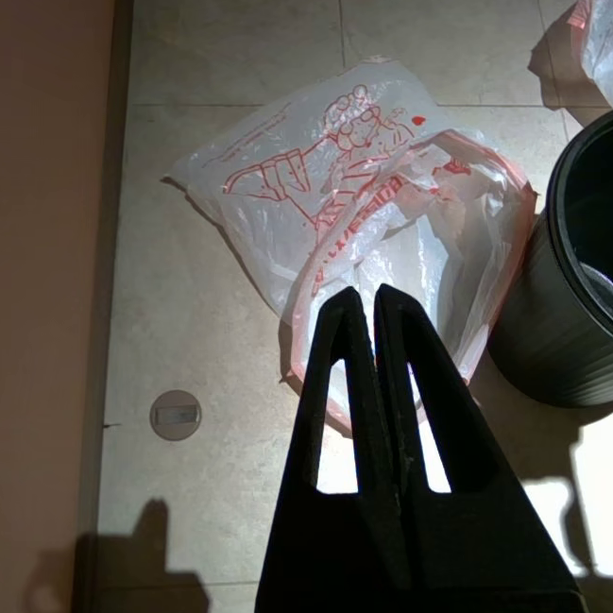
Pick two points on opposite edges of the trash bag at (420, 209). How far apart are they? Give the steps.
Actual span ≈ 32.8 cm
Endpoints: (266, 300), (506, 159)
Apparent span = √((506 − 266)² + (300 − 159)²) = 278 px
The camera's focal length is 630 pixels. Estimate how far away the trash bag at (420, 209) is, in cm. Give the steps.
Distance from the camera = focal length × actual span ÷ apparent span = 630 × 32.8 ÷ 278 = 74.3 cm
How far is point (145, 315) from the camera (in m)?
0.796
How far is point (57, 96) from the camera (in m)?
0.625
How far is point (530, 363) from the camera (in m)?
0.687
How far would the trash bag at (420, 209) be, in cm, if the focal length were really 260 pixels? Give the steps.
Distance from the camera = focal length × actual span ÷ apparent span = 260 × 32.8 ÷ 278 = 30.7 cm
